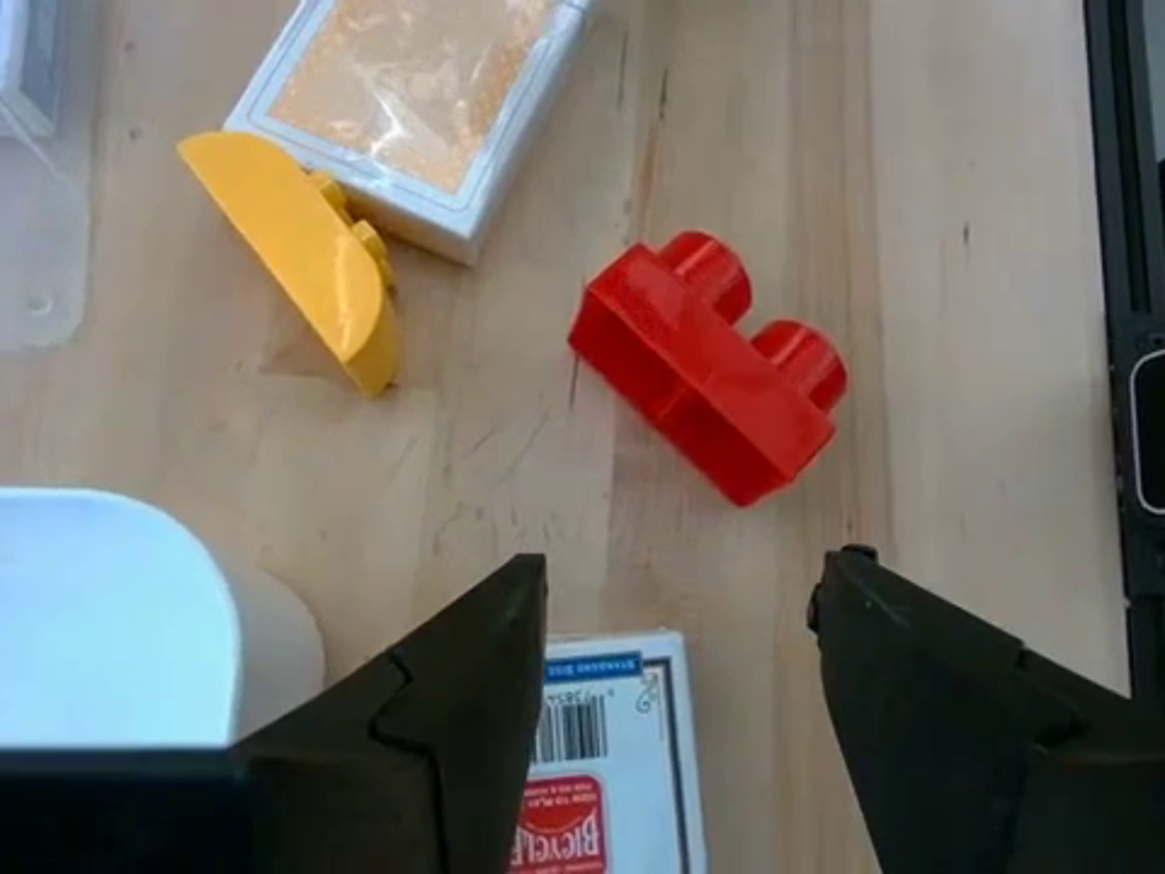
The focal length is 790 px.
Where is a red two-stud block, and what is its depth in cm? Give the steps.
Position in the image: (714, 367)
Endpoints: (612, 261), (815, 456)
Size in pixels = √((815 - 612)² + (456 - 261)²) = 281 px
Actual size ≈ 6.3 cm
Distance from the camera = focal length × actual size / size in pixels = 790 × 6.3 / 281 = 17.7 cm
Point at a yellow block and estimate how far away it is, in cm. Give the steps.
Position in the image: (311, 256)
Endpoints: (230, 131), (399, 353)
Size in pixels = √((399 - 230)² + (353 - 131)²) = 279 px
Actual size ≈ 6.1 cm
Distance from the camera = focal length × actual size / size in pixels = 790 × 6.1 / 279 = 17.3 cm
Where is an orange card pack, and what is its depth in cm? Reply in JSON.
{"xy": [408, 98], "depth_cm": 19.5}
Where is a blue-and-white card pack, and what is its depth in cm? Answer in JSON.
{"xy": [603, 778], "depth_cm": 16.9}
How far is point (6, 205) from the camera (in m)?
0.20
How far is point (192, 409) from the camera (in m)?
0.19
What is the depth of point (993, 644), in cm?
7.5
